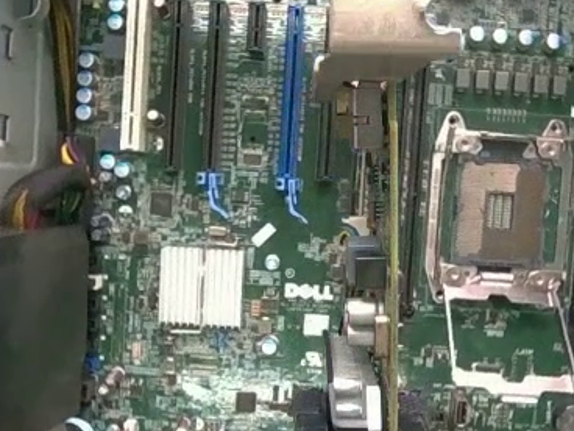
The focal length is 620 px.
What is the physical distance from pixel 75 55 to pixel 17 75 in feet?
0.152

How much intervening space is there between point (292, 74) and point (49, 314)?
0.547ft

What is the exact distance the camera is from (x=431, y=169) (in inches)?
12.94

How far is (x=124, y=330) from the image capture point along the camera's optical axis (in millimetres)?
340

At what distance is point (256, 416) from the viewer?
0.339 m

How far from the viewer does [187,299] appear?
33.0cm

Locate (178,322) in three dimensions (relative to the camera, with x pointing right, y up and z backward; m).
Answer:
(-0.058, -0.057, -0.332)

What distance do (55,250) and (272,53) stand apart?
5.86 inches

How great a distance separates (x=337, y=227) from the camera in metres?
0.333

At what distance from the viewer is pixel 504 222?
0.328 metres

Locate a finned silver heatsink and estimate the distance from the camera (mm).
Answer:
(200, 284), 331 mm

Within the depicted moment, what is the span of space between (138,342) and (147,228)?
0.063 meters

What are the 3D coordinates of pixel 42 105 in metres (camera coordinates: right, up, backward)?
(-0.122, 0.055, -0.315)

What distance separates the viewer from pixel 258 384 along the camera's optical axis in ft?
1.109

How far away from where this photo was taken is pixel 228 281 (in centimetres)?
33.0

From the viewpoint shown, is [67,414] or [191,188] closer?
[67,414]

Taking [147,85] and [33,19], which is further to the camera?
[147,85]

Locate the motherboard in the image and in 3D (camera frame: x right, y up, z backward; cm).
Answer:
(247, 199), at (-2.1, 0.9, -33.3)

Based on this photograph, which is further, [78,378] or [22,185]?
[78,378]

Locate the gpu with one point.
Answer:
[373,44]

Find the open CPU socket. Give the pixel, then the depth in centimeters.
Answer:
(496,208), 32.8 centimeters
